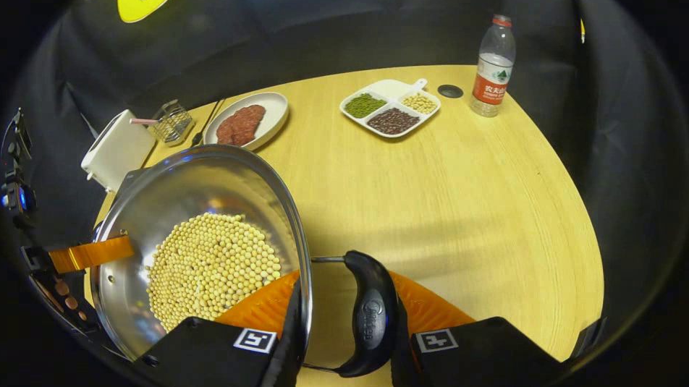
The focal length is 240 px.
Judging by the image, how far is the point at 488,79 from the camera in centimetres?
29.7

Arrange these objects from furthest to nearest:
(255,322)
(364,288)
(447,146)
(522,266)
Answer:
1. (447,146)
2. (522,266)
3. (364,288)
4. (255,322)

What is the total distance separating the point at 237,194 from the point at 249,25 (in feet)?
1.813

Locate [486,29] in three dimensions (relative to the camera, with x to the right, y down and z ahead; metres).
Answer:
(0.388, -0.490, 0.382)

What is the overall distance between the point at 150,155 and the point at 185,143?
0.531 ft

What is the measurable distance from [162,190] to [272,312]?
22.0cm

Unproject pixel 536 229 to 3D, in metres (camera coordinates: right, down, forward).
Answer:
(0.255, 0.061, 0.229)

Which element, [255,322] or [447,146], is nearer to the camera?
[255,322]

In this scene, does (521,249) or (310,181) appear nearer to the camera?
(521,249)

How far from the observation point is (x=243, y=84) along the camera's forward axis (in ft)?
1.902

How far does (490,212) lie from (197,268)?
1.166ft

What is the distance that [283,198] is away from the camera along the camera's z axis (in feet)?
0.463

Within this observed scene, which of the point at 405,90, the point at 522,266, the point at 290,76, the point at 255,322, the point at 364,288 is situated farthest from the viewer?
the point at 290,76

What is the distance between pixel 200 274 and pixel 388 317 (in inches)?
7.72

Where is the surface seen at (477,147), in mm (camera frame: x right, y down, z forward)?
(216, -80, 328)

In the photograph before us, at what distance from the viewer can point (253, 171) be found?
0.564ft

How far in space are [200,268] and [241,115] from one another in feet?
1.314

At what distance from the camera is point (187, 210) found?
227 millimetres

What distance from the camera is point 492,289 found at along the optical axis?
0.208m

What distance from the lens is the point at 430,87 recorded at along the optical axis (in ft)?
1.468

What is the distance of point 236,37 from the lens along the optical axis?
0.440m

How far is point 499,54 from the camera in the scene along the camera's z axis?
24.6 cm

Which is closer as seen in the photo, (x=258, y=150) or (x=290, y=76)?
(x=258, y=150)
